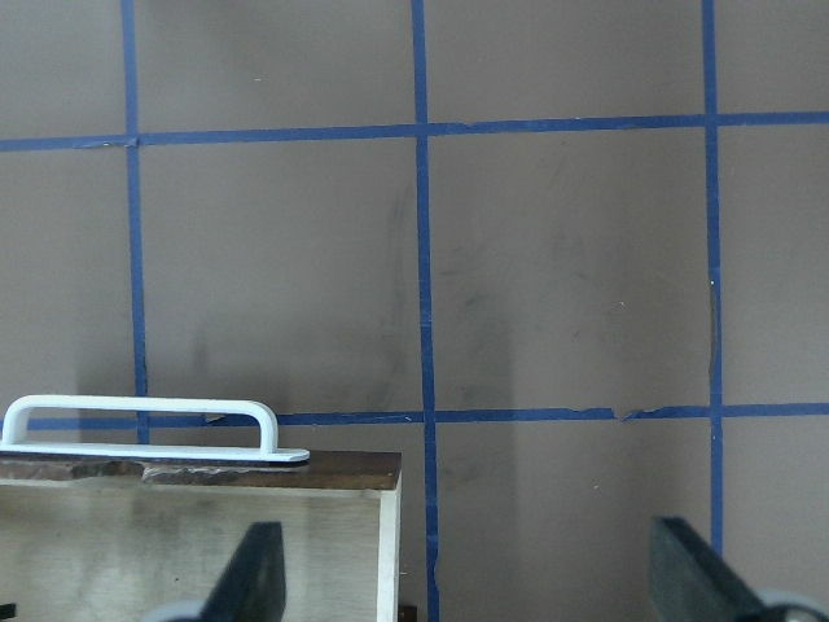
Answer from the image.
**Question:** how far forward along the gripper's pointing direction is the white handle at pixel <16, 424> relative to the finger tips
**Answer:** about 19.3 cm

